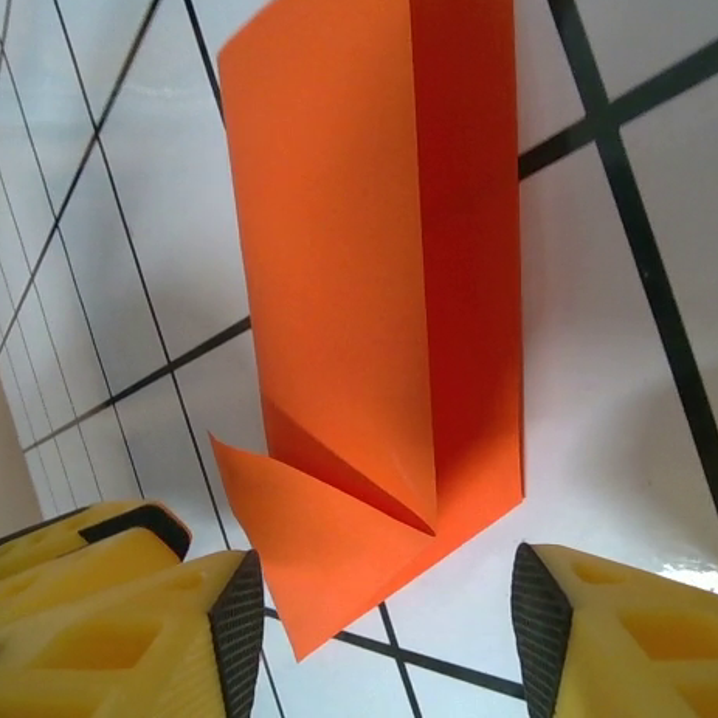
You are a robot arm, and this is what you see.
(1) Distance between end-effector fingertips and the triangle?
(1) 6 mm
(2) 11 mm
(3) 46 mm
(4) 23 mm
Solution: 3
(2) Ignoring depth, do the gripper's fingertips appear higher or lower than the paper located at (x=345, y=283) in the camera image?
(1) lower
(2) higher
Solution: 1
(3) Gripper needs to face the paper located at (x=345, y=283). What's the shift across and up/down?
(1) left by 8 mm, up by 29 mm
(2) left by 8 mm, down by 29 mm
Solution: 1
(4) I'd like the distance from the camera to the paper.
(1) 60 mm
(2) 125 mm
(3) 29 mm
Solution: 2
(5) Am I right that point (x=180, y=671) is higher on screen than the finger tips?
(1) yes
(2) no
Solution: 2
